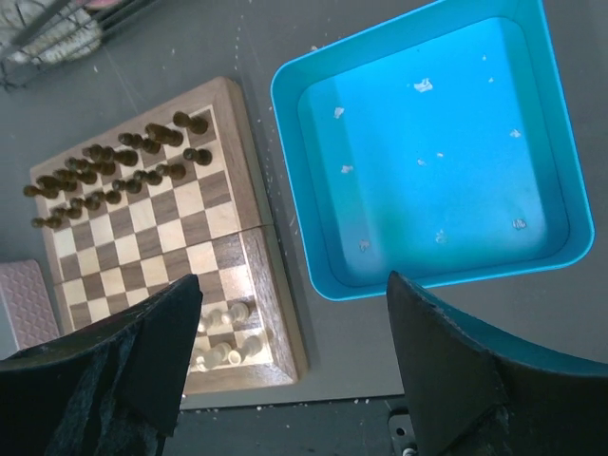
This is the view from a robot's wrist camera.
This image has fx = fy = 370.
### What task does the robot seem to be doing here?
It seems to be moving game pieces between the checkered surface and the container beside it.

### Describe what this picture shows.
A gripper's dark fingers reach over a grey surface holding a wooden chessboard with dark and pale pieces and an empty-looking blue tray.

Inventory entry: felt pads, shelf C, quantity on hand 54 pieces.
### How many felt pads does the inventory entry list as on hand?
54 pieces

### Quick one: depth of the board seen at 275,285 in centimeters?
~33.1 cm

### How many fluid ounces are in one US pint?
16 fluid ounces

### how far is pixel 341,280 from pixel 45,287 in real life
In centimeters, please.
~40.0 cm

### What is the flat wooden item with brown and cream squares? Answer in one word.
Chessboard

